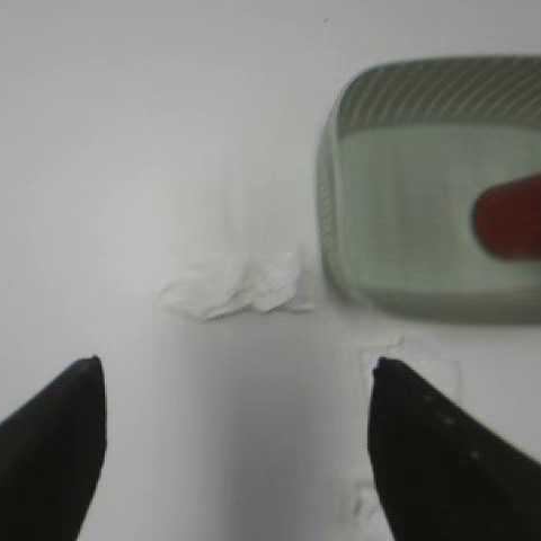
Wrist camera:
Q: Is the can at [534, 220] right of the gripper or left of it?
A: right
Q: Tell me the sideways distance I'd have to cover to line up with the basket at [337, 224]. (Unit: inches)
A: 2.9 in to the right
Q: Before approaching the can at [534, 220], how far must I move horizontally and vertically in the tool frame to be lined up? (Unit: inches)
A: 7.2 in to the right / 1.0 in down
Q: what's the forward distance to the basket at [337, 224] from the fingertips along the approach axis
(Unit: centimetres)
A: around 26.9 cm
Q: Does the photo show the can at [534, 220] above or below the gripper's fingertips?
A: above
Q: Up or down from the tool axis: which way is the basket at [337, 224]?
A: down
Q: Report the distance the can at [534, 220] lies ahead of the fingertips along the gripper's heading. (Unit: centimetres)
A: around 22.5 cm
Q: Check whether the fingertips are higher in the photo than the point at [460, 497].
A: yes
